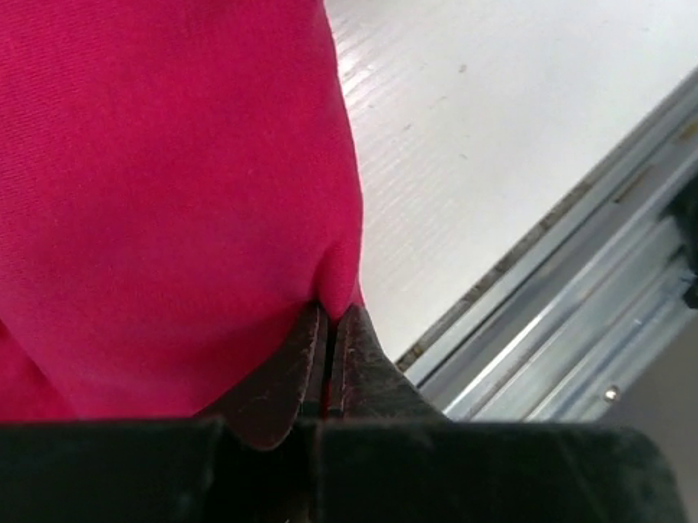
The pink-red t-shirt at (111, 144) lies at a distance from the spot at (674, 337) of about 12.1 in.
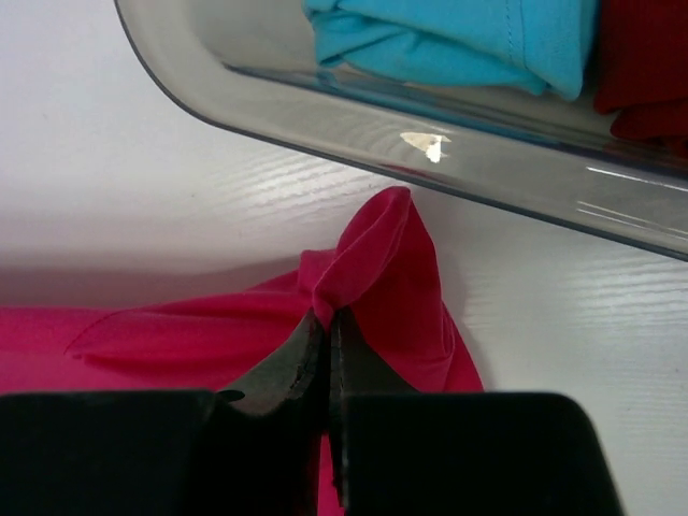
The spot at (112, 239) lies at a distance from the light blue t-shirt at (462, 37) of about 9.1 in.
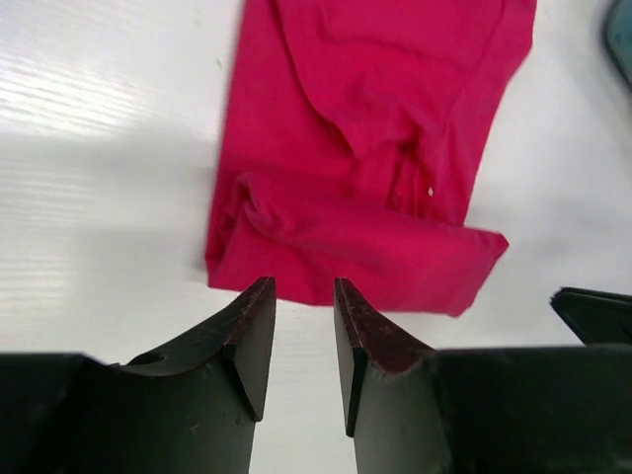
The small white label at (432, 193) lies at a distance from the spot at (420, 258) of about 2.5 in.
